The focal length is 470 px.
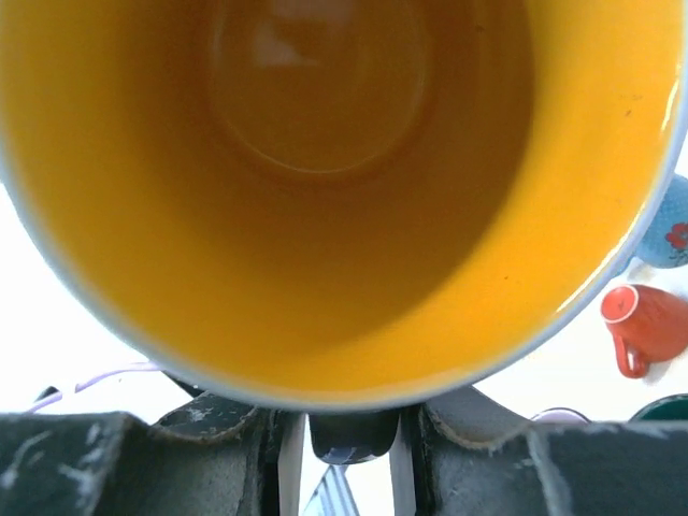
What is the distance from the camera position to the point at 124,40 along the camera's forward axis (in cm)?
8.7

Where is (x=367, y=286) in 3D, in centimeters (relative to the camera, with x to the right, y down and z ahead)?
(0.5, 0.6, 9.6)

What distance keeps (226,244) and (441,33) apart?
3.13 inches

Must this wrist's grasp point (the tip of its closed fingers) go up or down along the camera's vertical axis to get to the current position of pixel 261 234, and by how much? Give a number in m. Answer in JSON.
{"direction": "up", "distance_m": 0.027}

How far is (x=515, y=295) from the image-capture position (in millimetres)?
77

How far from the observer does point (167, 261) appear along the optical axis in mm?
81

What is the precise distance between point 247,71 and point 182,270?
6.4 centimetres

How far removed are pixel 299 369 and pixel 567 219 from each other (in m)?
0.05

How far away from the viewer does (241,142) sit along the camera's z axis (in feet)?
0.40

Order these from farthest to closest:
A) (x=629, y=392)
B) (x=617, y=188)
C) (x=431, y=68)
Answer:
(x=629, y=392) > (x=431, y=68) > (x=617, y=188)

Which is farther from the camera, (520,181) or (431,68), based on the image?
(431,68)

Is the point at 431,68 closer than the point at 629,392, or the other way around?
the point at 431,68

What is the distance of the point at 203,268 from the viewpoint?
86mm

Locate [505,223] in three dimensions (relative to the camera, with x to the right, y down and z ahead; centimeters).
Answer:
(3.2, -0.7, 9.2)

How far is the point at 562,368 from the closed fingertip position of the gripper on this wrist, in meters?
0.42

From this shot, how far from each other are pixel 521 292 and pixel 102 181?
72 mm

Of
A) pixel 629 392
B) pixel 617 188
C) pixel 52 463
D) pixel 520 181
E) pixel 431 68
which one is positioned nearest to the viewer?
pixel 52 463

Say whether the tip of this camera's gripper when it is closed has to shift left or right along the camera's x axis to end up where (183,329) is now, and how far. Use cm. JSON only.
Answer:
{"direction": "left", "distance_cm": 2.6}

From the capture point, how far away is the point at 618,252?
0.222 ft

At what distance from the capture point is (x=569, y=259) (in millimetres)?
74

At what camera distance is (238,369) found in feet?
0.23

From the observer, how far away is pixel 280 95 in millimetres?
127

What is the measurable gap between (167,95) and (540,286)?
3.31 inches

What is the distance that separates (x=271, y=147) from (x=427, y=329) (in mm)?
72

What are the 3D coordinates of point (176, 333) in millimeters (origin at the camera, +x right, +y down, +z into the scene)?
(-25, 11, 69)

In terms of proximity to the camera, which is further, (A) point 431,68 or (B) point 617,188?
(A) point 431,68

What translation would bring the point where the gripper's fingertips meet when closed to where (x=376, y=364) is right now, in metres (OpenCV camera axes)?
(0.003, -0.005, -0.075)
